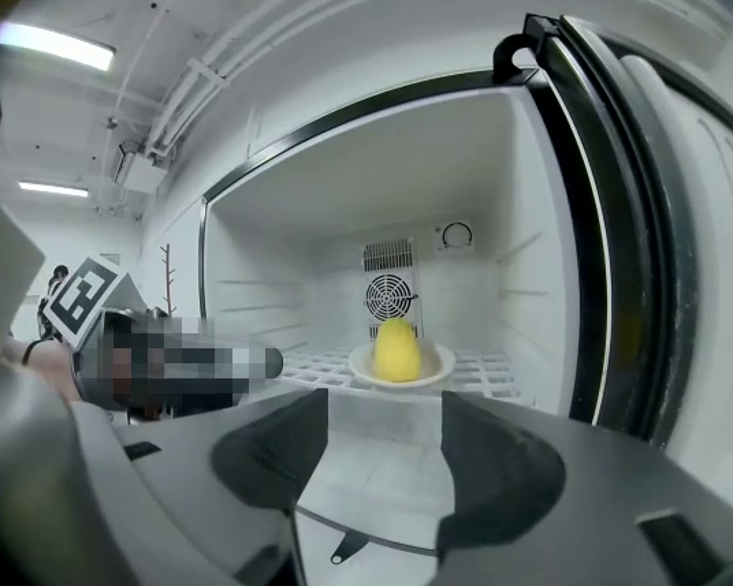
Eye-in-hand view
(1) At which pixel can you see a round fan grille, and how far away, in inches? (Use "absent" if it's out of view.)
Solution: (389, 298), 14.1 in
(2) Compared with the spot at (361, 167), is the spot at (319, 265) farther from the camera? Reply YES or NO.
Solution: YES
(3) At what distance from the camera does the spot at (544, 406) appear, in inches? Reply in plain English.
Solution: Maybe 4.3 in.
